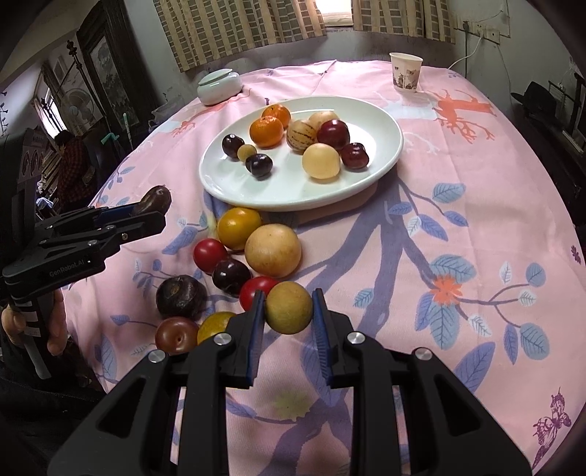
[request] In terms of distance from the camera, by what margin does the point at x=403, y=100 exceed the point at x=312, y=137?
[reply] 7.9 cm
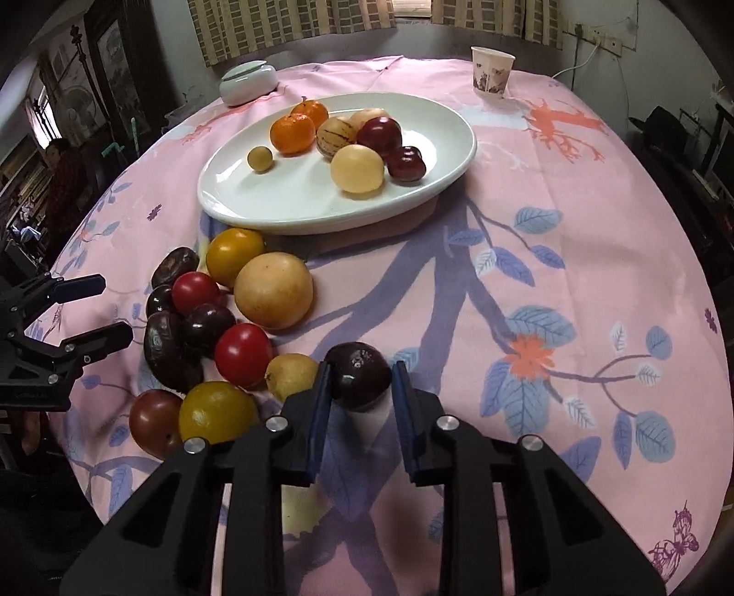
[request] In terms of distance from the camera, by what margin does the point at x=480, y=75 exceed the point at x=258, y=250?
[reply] 14.7 cm
